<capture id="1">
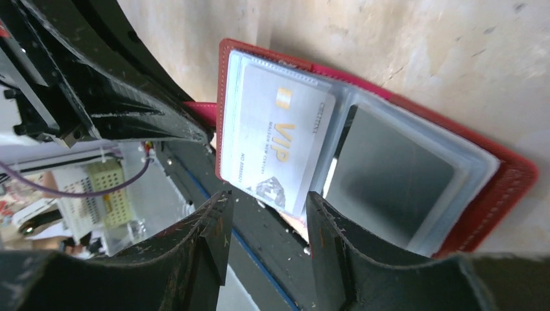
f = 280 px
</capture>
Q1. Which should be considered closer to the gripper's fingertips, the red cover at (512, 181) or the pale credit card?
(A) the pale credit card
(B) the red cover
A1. (A)

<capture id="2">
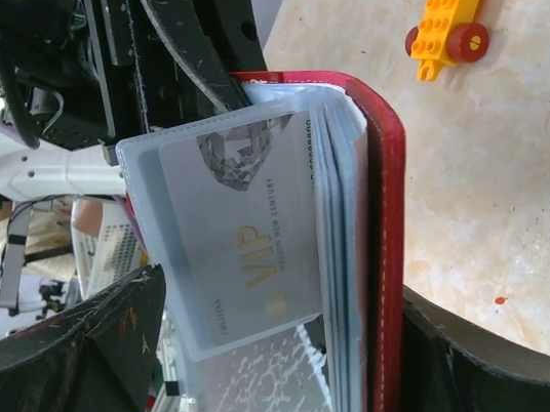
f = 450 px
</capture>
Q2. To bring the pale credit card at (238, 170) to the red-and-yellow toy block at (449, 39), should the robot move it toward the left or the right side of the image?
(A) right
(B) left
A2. (A)

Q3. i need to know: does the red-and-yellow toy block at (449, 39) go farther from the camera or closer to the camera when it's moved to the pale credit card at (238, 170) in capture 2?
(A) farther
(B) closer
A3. (B)

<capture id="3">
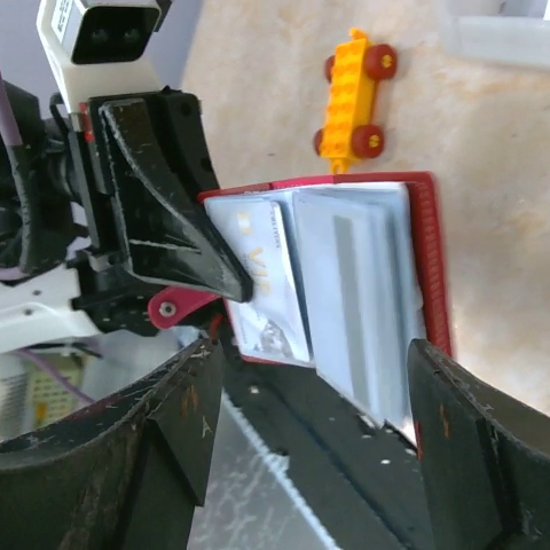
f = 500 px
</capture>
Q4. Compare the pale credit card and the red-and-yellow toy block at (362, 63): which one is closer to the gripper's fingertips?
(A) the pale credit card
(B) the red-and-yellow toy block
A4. (A)

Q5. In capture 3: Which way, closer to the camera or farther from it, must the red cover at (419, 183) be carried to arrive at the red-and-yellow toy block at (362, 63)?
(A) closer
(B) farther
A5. (B)

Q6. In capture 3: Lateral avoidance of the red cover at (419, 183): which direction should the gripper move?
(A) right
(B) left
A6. (B)

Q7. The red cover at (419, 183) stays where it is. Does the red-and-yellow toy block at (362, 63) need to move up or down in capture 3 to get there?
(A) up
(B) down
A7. (B)

